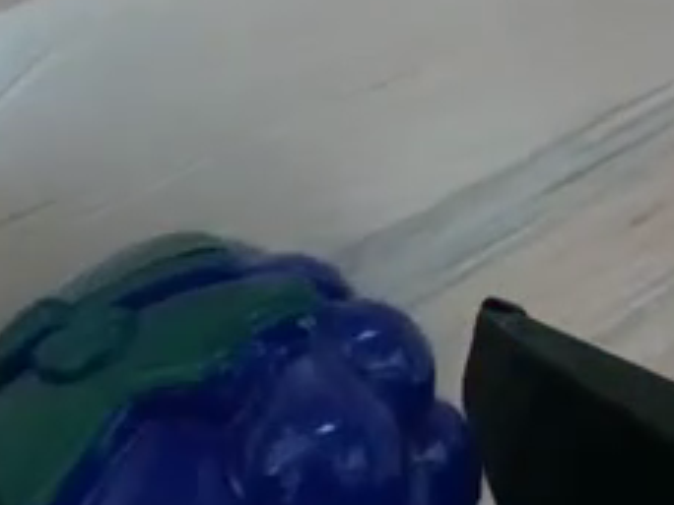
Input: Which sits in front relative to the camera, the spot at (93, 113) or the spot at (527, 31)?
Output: The spot at (93, 113).
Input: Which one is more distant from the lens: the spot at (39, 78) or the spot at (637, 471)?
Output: The spot at (39, 78).
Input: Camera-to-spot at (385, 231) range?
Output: 4.9 in.
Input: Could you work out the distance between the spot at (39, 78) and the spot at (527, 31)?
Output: 2.5 in.
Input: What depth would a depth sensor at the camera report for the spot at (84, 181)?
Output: 4.3 in.
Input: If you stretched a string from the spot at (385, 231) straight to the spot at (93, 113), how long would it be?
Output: 1.6 in.
